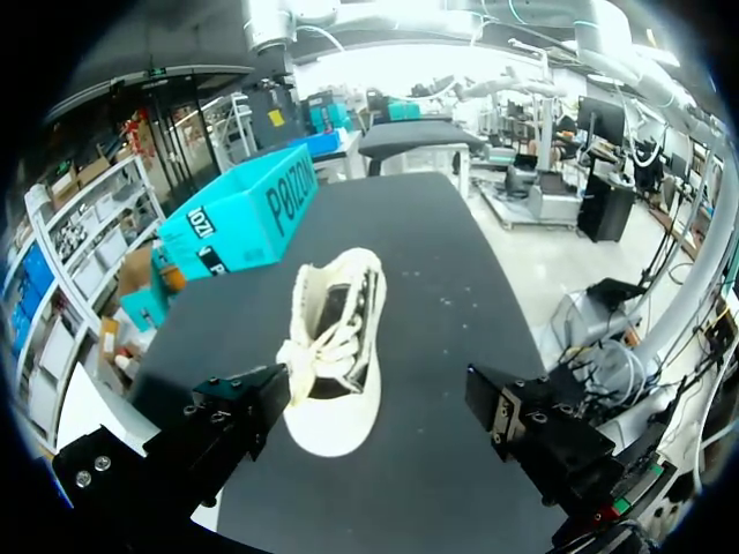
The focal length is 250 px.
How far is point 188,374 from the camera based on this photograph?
10.74 inches

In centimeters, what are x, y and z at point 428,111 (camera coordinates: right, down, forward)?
(74.0, -243.4, 276.5)

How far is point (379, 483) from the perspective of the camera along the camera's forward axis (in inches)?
6.70

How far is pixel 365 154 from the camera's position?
1218 mm

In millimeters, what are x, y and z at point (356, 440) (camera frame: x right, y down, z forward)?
(-18, 140, 187)

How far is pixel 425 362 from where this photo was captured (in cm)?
26.1

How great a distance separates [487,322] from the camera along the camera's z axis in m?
0.286

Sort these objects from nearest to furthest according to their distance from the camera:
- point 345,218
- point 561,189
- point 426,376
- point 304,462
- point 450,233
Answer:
point 304,462
point 426,376
point 450,233
point 345,218
point 561,189

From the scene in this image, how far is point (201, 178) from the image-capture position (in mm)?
1960

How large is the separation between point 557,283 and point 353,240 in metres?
1.423

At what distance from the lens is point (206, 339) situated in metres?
0.322

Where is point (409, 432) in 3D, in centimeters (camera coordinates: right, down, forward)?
(3.2, 14.4, 20.5)

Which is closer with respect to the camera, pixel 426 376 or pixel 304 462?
pixel 304 462

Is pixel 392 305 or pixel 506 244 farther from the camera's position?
pixel 506 244

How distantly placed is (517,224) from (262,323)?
193.3cm

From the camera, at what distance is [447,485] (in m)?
0.159

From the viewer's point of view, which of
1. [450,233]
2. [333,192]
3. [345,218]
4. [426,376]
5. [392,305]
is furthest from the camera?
[333,192]

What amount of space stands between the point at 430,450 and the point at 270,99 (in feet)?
6.720

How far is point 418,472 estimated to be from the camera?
0.569 ft

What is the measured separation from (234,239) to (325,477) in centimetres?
40.8

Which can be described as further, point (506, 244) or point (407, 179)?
point (506, 244)

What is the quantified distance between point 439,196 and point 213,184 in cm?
65.4

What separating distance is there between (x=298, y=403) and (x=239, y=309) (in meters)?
0.251
